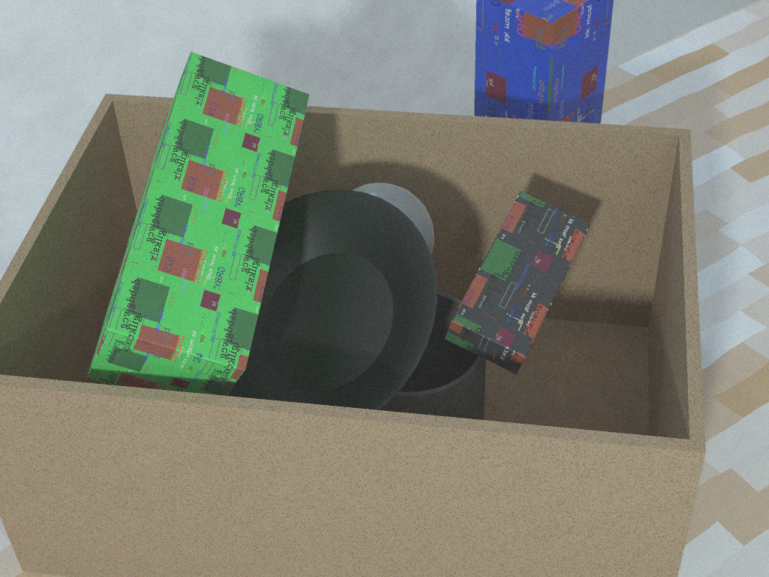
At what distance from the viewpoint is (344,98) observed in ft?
4.661

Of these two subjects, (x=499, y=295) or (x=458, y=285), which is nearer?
(x=499, y=295)

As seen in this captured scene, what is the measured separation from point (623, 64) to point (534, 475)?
616 millimetres

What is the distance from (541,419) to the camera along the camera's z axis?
31.89 inches

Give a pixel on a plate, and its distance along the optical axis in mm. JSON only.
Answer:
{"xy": [342, 304], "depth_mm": 706}

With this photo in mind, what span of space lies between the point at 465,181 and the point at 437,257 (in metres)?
0.071

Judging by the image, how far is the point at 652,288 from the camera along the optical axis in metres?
0.844

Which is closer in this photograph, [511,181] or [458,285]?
[511,181]

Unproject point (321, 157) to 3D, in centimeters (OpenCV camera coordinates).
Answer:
(-4.2, -8.7, 81.1)

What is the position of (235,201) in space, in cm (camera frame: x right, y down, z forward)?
(-8.0, -4.7, 65.8)

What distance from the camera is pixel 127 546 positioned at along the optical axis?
703mm

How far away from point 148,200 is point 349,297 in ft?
0.438

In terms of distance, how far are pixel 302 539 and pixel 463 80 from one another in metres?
0.949

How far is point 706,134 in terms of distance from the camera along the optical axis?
1041 millimetres

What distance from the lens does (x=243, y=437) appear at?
0.619 metres

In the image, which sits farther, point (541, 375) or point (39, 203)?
point (39, 203)

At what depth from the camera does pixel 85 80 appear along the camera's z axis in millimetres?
1206

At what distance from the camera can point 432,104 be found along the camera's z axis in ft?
4.962
